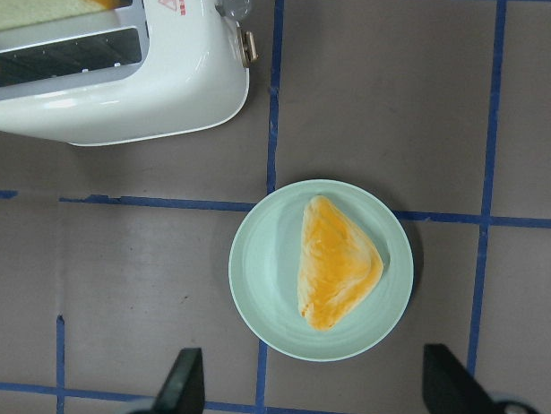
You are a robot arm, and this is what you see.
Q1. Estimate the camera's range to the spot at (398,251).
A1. 0.450 metres, roughly.

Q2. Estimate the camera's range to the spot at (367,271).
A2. 0.429 metres, roughly.

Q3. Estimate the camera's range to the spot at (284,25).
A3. 0.458 metres, roughly.

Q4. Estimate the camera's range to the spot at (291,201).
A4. 0.459 metres, roughly.

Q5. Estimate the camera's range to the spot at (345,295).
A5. 0.433 metres, roughly.

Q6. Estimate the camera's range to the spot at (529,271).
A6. 0.454 metres, roughly.

